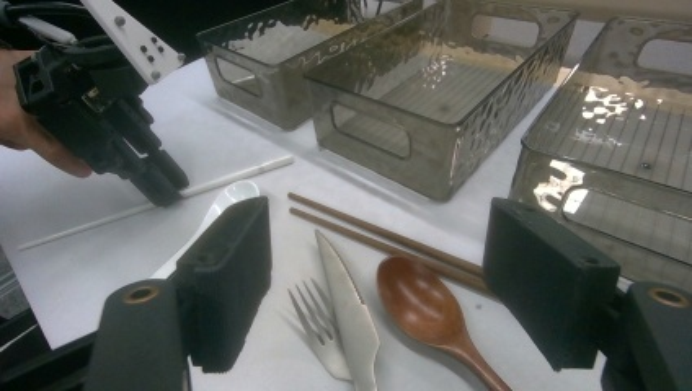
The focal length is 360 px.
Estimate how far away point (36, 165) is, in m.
0.39
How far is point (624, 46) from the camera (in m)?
0.36
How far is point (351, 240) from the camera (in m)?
0.27
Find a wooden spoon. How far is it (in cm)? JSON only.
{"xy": [421, 305], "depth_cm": 21.0}
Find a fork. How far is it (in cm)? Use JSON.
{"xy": [320, 326], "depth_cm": 22.5}
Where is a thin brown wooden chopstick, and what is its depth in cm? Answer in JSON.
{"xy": [392, 237], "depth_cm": 27.0}
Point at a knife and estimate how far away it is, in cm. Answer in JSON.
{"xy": [359, 338], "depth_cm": 20.4}
